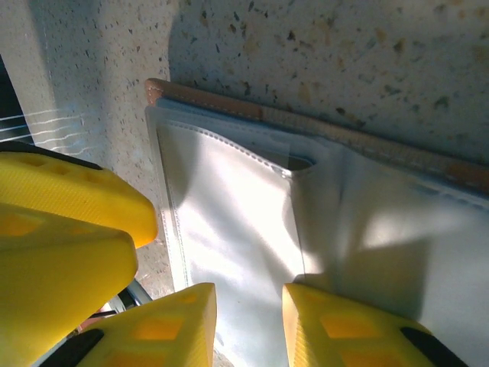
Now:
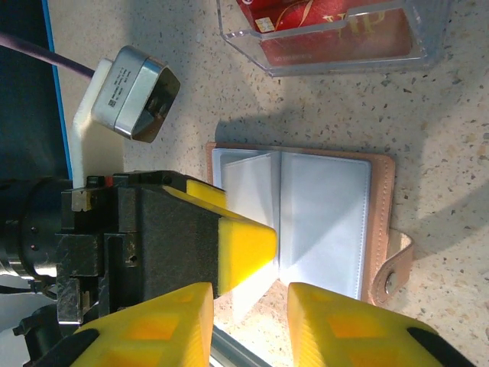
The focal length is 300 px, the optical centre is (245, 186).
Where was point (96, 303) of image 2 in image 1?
out of view
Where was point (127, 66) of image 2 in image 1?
moved
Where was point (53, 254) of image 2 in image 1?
out of view
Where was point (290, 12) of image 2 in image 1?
out of view
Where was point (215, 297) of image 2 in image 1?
moved
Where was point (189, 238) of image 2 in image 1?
out of view
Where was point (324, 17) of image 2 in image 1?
out of view
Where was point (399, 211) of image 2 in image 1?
out of view
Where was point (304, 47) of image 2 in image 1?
out of view
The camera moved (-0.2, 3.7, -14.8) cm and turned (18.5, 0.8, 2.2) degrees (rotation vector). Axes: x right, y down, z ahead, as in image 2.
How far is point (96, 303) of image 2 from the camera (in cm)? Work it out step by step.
In image 1: out of view, so can't triangulate
Depth by eye ≈ 13.8 cm
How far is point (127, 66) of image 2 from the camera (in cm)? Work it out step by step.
In image 1: it moved, so can't triangulate
Depth by eye ≈ 14.5 cm
